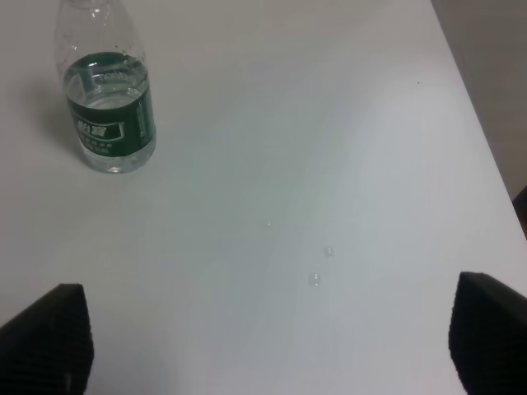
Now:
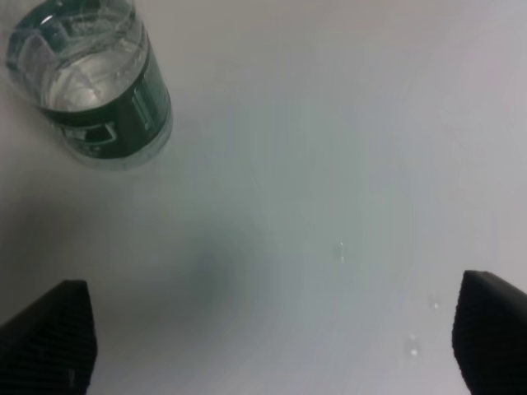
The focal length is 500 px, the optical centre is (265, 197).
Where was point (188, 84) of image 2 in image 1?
[188, 121]
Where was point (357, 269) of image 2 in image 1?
[293, 228]
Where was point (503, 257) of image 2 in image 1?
[386, 226]
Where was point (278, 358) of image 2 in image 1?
[239, 273]
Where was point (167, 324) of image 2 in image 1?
[166, 251]
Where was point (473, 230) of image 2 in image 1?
[367, 211]
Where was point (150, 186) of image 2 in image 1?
[160, 174]
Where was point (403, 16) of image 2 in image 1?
[328, 95]
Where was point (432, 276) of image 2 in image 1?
[341, 234]
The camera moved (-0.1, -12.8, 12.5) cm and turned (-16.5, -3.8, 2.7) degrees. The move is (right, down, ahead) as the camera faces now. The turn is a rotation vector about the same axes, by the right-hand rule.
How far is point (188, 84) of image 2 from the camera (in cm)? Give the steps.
Same point in image 1: (188, 121)
Lens distortion: small
Without the rotation = (188, 121) rotated by (16.5, 3.8, -2.7) degrees = (209, -33)
Parallax in y = -33 - 84 = -117 px
Pixels from centre = -33 - 197 = -230 px
Depth = (focal length · move down - pixels from centre · move ahead) / parallax = (500 · (-12.8) - (-230) · 12.5) / (-117) = (-6400 - (-2875)) / (-117) = -3525 / (-117) = 30.1 cm
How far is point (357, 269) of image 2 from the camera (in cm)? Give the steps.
Same point in image 1: (293, 228)
Lens distortion: small
Without the rotation = (293, 228) rotated by (16.5, 3.8, -2.7) degrees = (326, 80)
Parallax in y = 80 - 269 = -189 px
Pixels from centre = 80 - 197 = -117 px
Depth = (focal length · move down - pixels from centre · move ahead) / parallax = (500 · (-12.8) - (-117) · 12.5) / (-189) = (-6400 - (-1462.5)) / (-189) = -4937.5 / (-189) = 26.1 cm
